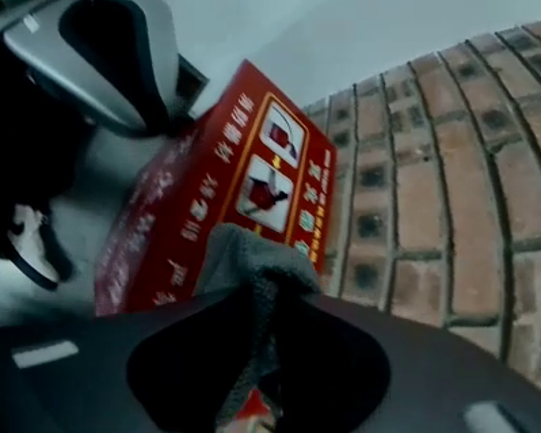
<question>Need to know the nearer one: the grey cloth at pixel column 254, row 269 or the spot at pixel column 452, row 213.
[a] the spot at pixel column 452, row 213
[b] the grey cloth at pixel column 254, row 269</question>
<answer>b</answer>
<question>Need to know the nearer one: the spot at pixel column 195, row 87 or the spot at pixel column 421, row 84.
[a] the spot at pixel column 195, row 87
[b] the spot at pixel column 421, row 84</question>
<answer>b</answer>
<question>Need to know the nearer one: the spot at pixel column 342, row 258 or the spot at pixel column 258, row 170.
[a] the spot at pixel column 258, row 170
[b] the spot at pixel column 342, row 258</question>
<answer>a</answer>
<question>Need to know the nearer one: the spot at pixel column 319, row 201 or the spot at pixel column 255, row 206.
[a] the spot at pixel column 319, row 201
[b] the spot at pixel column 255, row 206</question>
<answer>b</answer>
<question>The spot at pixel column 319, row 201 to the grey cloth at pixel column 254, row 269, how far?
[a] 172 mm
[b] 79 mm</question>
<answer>a</answer>
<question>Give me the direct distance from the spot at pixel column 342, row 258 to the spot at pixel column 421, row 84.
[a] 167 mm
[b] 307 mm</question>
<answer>b</answer>
